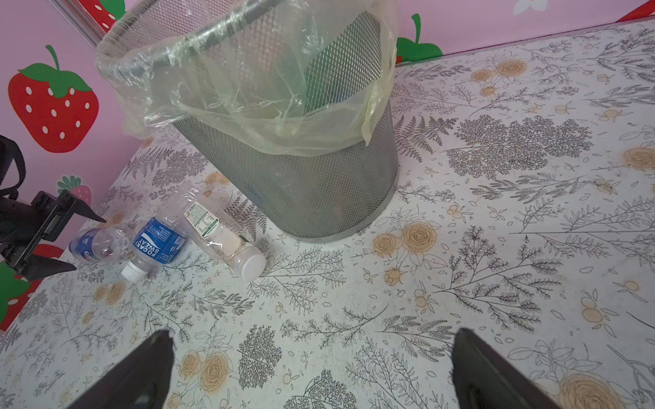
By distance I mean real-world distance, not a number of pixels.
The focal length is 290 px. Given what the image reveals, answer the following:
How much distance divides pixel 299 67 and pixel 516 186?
0.983ft

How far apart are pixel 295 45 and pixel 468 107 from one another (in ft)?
1.165

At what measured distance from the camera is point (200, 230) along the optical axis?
0.403 m

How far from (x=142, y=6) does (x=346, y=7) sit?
25.9cm

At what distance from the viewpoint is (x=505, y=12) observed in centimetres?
46.9

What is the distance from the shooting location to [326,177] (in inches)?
11.33

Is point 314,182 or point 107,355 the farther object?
point 107,355

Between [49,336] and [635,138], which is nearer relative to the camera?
[635,138]

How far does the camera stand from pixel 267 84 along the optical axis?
18.1 cm

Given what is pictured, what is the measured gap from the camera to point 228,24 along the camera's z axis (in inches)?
6.11

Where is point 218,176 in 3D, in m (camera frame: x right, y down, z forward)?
(-0.217, -0.053, 0.558)

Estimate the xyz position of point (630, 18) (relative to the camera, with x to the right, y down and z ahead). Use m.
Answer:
(0.459, -0.265, 0.444)

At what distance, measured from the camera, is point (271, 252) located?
41.6 centimetres

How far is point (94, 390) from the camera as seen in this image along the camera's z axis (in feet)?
0.222

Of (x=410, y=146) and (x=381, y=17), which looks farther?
(x=410, y=146)

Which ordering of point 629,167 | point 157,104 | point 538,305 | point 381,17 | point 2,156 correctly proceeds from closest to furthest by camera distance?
point 157,104 → point 381,17 → point 538,305 → point 629,167 → point 2,156

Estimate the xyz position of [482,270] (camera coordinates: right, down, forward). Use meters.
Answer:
(0.160, 0.064, 0.314)

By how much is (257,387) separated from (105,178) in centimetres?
69.3

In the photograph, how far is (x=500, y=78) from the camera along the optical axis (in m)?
0.444

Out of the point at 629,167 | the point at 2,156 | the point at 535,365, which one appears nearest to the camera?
the point at 535,365

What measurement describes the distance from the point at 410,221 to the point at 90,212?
52.3 centimetres

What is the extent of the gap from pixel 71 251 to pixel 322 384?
20.23 inches

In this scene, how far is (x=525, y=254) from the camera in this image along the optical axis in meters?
0.309
